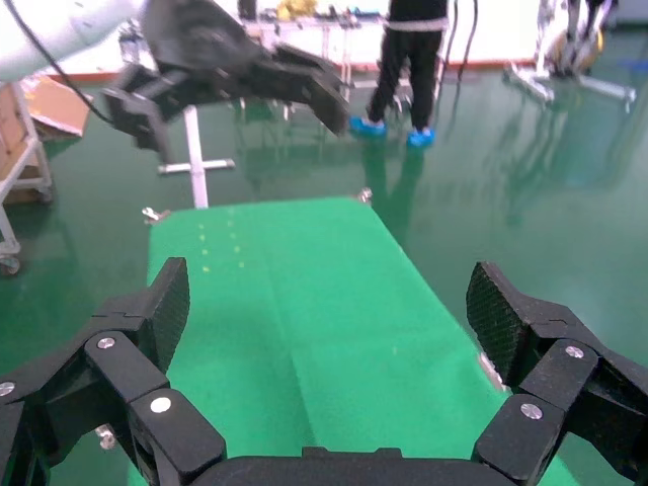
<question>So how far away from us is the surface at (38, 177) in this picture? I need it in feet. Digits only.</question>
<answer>8.0</answer>
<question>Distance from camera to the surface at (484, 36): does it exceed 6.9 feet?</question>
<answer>Yes.</answer>
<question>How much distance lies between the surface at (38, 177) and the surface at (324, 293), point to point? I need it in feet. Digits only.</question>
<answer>7.5</answer>
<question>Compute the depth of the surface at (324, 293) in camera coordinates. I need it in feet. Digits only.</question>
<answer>3.1</answer>
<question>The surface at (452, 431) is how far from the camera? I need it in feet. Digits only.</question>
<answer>2.2</answer>
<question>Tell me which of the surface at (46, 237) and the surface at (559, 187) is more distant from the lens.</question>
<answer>surface at (559, 187)</answer>
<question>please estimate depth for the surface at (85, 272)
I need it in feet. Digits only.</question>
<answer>6.3</answer>
